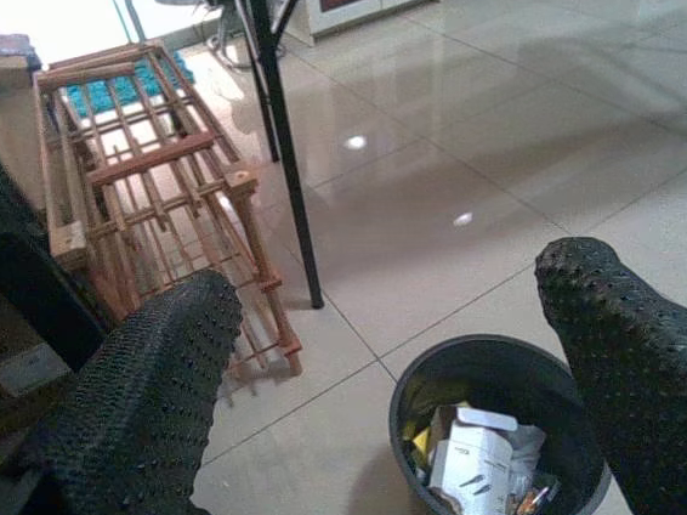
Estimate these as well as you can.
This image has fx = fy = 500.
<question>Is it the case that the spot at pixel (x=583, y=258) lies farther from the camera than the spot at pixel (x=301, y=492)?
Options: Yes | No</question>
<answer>No</answer>
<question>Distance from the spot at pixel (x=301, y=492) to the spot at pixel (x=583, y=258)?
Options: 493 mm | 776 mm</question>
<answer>776 mm</answer>
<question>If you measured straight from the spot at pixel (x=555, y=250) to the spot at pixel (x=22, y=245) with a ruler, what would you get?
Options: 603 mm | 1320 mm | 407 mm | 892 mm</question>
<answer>603 mm</answer>
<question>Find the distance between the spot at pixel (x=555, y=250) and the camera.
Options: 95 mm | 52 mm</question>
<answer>95 mm</answer>
